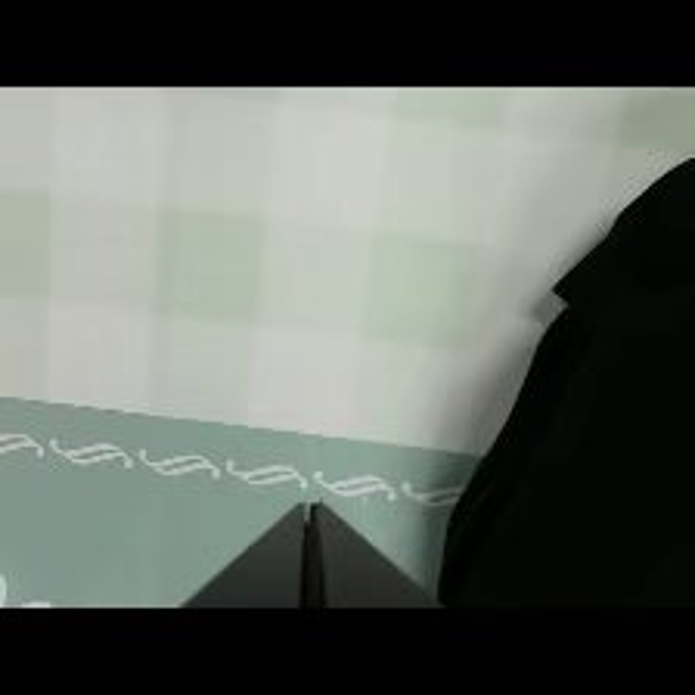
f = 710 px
The spot at <547, 435> appears at a camera distance of 27.5 cm.
Measured from the camera, the spot at <321, 488> is 30.9 cm away.
From the lens, the spot at <563, 389> is about 27.4 cm away.
A string stretched from the spot at <280, 144> to the spot at <578, 169> would measure 11.7 cm.
In this image, the depth of the spot at <110, 408> is roughly 30.4 cm.
The distance separating the spot at <110, 408> and the spot at <321, 488> is roughly 9.7 cm.
The spot at <547, 435> and the spot at <563, 389> sit about 1.9 cm from each other.
The spot at <54, 131> is at a depth of 28.1 cm.
